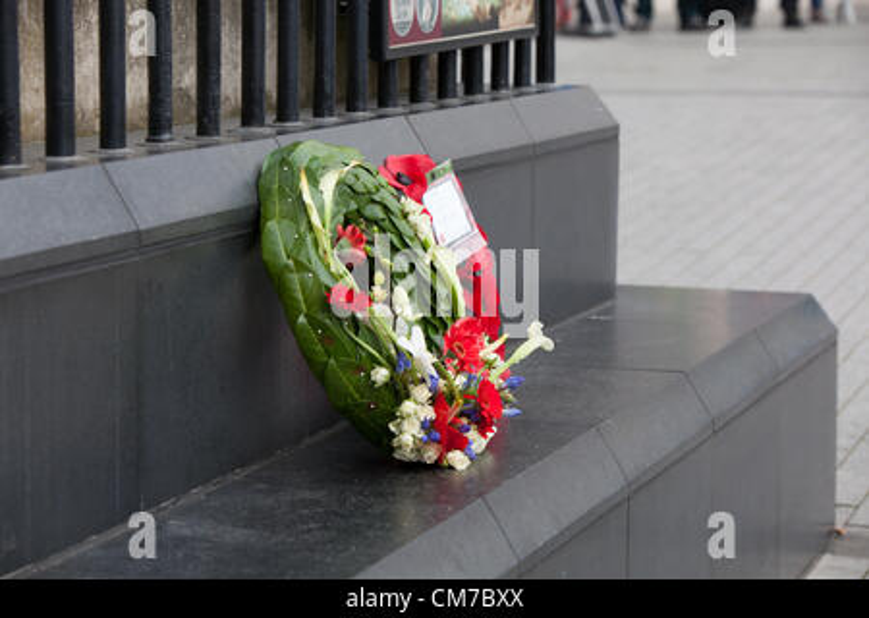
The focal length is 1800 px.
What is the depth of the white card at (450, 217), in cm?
394.8
